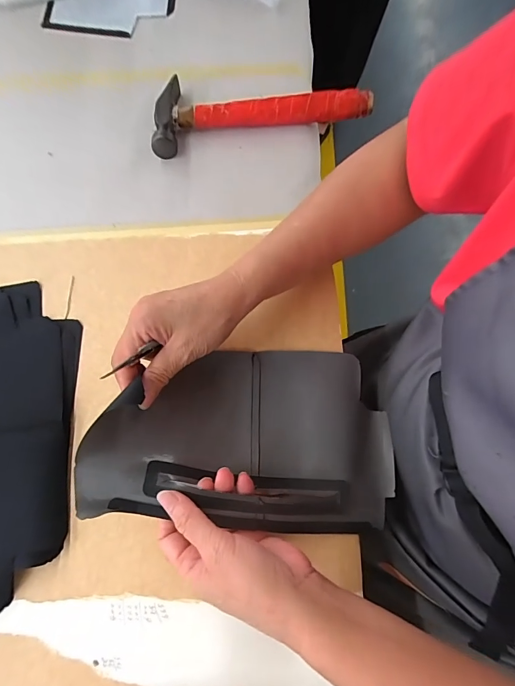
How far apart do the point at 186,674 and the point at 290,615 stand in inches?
5.67

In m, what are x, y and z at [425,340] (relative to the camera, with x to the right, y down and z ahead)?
(0.164, 0.000, 0.379)

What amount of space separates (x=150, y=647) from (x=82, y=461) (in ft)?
0.559

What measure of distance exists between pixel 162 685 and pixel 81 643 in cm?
7.7

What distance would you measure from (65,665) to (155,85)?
60.5cm

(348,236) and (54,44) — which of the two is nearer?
(348,236)

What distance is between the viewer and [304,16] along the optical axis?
0.535m

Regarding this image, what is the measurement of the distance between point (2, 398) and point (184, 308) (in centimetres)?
20.6

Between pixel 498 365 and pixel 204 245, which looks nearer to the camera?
pixel 498 365

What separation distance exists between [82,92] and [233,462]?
47.8 centimetres

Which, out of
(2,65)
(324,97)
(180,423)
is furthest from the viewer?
(2,65)

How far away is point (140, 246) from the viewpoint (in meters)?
0.418

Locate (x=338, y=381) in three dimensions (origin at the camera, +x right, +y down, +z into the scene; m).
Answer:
(0.077, 0.039, 0.362)

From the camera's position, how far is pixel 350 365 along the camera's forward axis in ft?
1.210

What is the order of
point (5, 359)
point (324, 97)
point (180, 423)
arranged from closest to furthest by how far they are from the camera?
point (180, 423)
point (5, 359)
point (324, 97)

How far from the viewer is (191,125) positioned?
0.458 meters

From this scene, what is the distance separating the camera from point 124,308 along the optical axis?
39.7 centimetres

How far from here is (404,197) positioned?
366 millimetres

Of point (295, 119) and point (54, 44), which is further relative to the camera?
point (54, 44)

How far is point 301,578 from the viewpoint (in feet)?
0.799

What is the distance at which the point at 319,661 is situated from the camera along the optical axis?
0.706 ft

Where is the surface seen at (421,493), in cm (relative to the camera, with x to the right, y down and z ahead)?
(14.6, 13.7, 33.1)

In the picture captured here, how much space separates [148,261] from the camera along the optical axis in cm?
41.4
